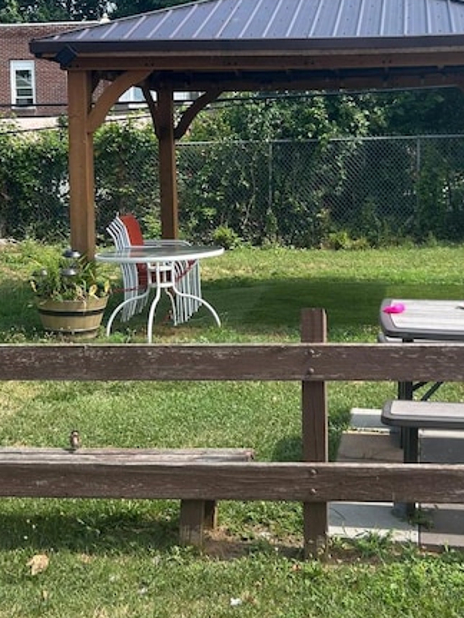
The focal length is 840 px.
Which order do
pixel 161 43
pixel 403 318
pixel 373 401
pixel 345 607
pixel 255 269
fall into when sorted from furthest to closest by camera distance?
pixel 255 269, pixel 161 43, pixel 373 401, pixel 403 318, pixel 345 607

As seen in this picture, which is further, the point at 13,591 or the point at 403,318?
the point at 403,318

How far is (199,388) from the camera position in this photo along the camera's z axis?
5357mm

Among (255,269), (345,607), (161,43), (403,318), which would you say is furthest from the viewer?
(255,269)

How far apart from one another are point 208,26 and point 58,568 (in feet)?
17.8

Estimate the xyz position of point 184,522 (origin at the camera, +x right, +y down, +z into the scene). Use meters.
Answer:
(-0.17, 0.78, 3.24)

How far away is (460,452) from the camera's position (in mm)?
4180

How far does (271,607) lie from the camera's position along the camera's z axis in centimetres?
279

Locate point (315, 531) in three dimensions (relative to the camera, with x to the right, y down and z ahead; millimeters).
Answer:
(306, 793, 3118)

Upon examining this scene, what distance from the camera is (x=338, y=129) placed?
13.7 meters

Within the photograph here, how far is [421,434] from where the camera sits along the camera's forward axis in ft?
14.7

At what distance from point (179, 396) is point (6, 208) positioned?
9.48 meters

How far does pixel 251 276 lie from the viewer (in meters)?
10.3

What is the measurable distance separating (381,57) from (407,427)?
15.2ft

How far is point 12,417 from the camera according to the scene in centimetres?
496

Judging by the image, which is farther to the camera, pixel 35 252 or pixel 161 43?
pixel 35 252

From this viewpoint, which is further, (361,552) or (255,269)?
(255,269)

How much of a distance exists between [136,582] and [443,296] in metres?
5.58

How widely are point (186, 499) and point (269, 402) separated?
1868 mm

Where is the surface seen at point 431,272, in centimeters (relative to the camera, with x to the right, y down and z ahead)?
(241, -44, 1002)

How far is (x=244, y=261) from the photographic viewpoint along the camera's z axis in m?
11.5

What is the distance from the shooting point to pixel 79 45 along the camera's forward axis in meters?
7.09

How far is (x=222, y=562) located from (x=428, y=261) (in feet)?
28.3
